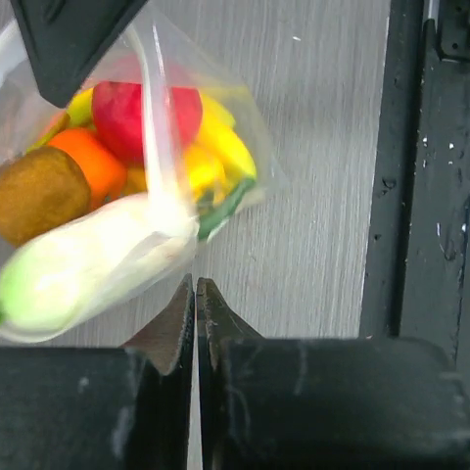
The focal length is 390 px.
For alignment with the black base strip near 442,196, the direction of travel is right.
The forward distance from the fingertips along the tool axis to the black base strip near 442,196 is 0.203 m.
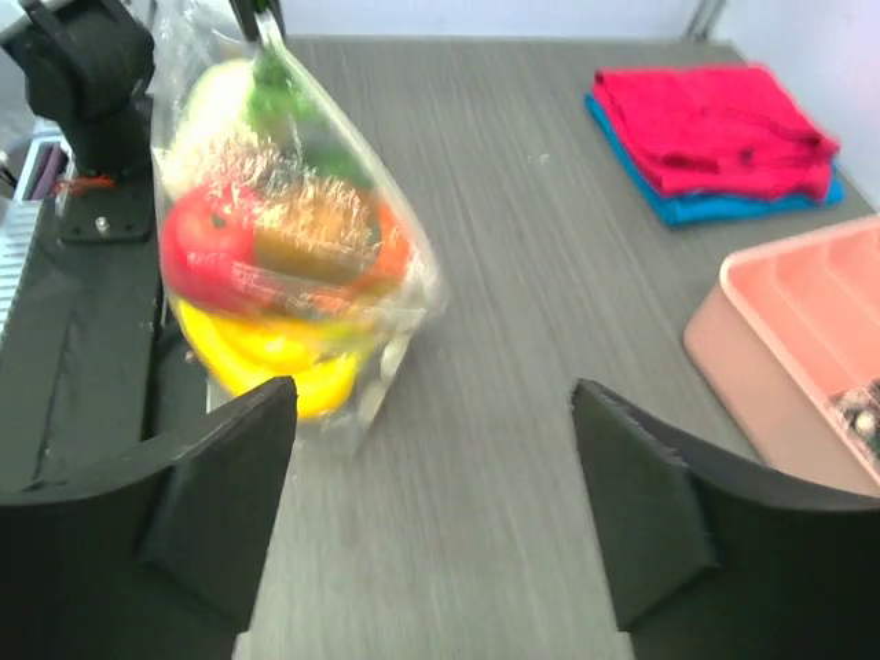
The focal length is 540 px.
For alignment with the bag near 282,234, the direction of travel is left.
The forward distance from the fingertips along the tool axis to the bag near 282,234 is 0.128 m.
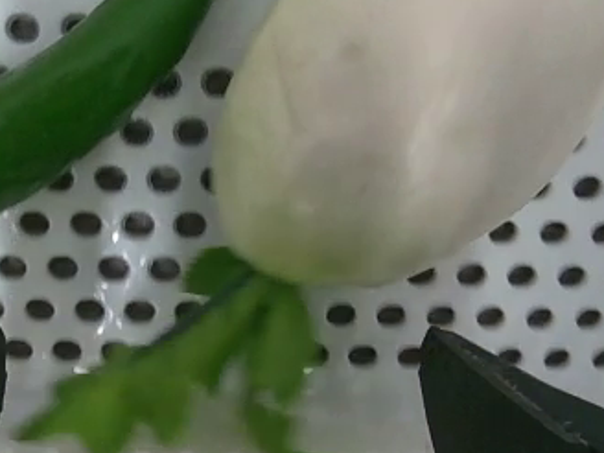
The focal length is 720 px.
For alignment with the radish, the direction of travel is right.
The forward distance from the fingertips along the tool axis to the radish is 0.023 m.
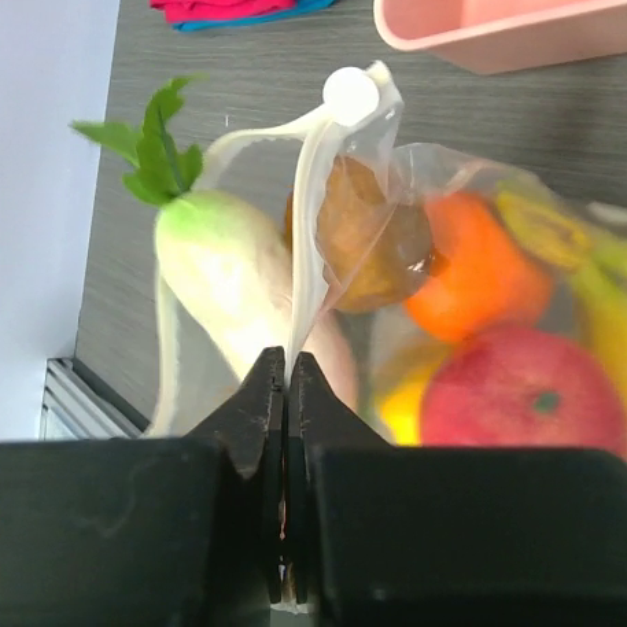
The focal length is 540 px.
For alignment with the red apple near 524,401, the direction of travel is right.
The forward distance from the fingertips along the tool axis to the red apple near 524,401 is 0.017 m.
